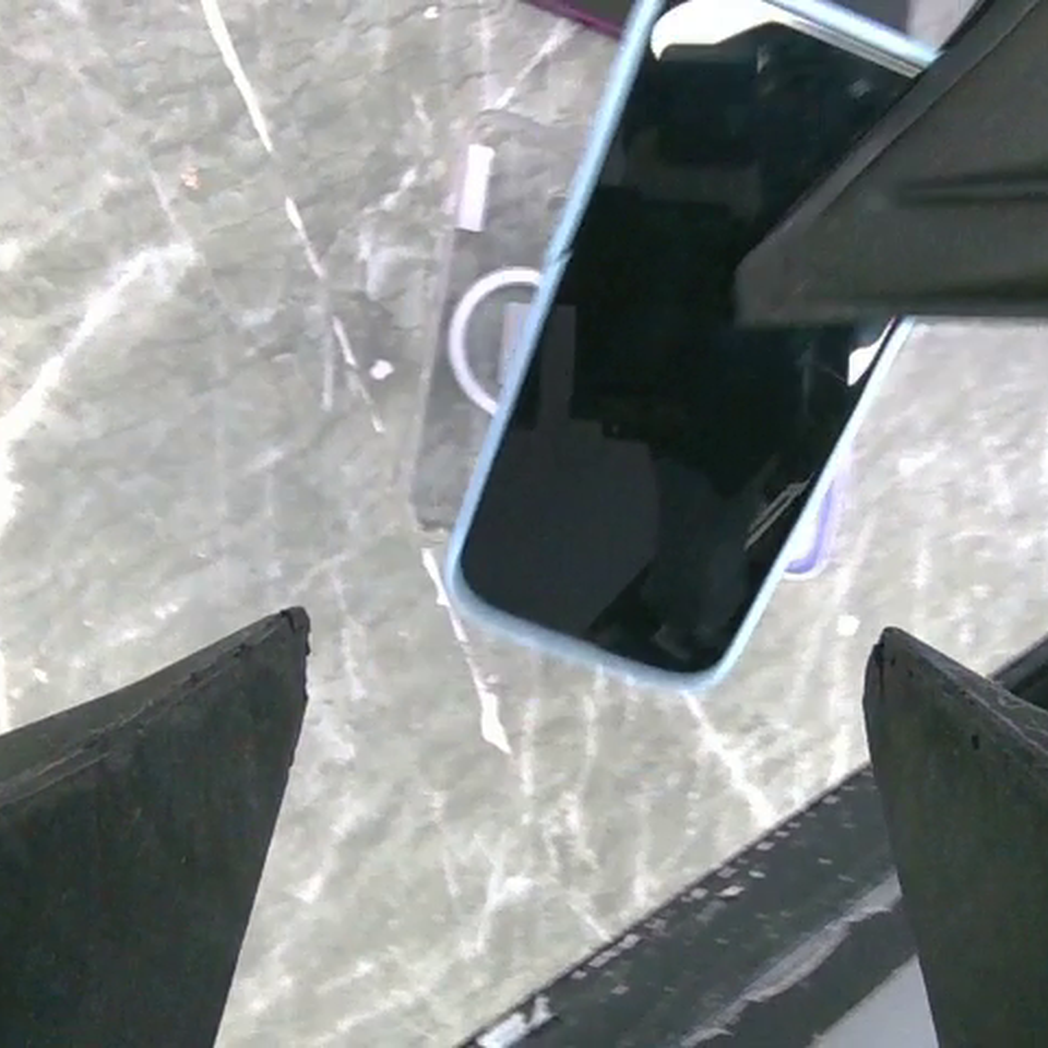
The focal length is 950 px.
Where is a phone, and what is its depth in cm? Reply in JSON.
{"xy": [675, 415], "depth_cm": 20.6}
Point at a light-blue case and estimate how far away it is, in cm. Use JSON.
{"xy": [913, 60], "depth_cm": 17.9}
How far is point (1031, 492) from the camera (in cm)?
49.9
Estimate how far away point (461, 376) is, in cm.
33.9
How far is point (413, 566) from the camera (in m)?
0.34
